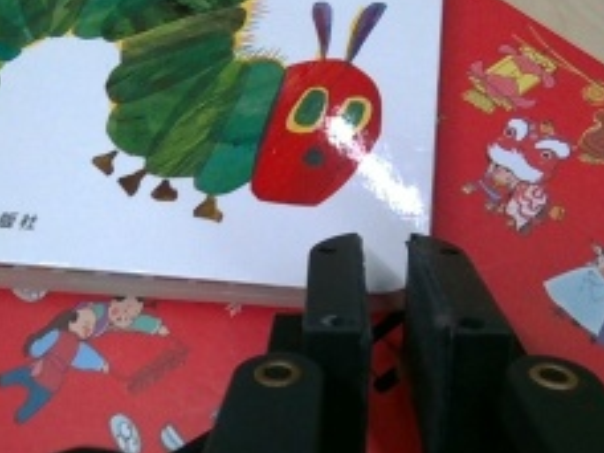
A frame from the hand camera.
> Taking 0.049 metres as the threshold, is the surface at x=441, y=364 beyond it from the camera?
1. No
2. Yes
2
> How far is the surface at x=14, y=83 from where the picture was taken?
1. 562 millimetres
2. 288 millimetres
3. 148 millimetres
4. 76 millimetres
3
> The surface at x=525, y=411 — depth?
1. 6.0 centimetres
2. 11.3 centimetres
1
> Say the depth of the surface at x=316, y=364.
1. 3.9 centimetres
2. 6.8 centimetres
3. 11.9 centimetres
2
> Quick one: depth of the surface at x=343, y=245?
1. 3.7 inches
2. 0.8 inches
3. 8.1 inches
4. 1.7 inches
1
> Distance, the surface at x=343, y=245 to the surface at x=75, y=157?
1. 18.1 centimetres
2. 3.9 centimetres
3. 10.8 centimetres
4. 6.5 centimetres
4
